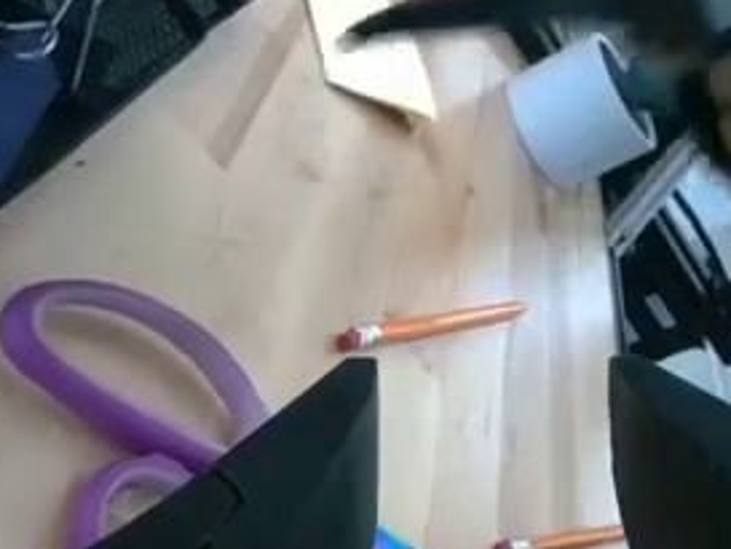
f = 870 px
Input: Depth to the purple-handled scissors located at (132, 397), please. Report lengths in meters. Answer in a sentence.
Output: The purple-handled scissors located at (132, 397) sits about 0.243 metres away.
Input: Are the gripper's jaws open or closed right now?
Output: The gripper's jaws are open.
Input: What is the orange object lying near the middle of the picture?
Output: It is a pencil with an eraser on one end.
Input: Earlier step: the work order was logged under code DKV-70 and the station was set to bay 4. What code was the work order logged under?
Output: The work order was logged under code DKV-70.
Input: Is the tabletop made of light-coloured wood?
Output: Yes, the tabletop looks like light-coloured wood.
